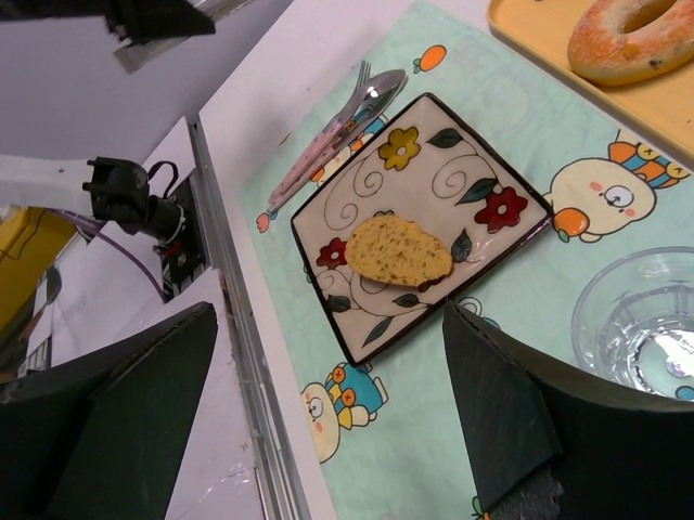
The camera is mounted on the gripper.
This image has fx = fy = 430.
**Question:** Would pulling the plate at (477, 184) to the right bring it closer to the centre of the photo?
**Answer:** No

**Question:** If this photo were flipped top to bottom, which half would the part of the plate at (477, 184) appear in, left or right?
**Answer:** Right

